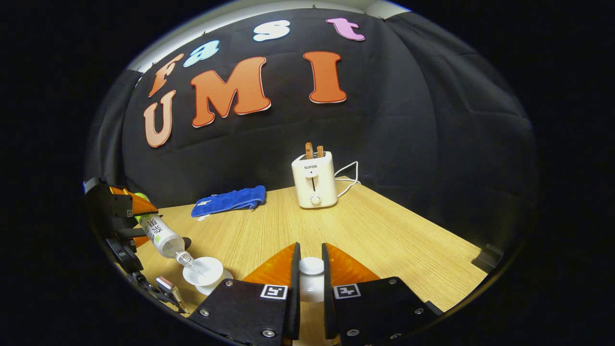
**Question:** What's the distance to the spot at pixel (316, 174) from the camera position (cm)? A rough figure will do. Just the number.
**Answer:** 42

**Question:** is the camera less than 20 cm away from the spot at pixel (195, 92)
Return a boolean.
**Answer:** False

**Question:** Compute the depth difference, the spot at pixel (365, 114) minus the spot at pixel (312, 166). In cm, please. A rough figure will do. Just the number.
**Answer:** 19

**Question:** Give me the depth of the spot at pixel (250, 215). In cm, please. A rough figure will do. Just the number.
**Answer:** 47

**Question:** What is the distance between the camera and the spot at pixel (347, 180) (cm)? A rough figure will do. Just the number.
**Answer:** 65

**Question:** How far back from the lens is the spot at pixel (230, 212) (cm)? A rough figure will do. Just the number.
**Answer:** 51

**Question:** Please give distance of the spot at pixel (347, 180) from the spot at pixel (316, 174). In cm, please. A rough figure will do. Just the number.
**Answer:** 28

